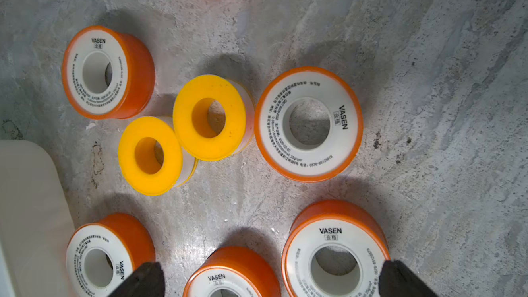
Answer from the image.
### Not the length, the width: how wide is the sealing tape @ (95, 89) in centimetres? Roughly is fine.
8

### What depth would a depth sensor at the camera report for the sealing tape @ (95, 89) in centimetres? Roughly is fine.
22

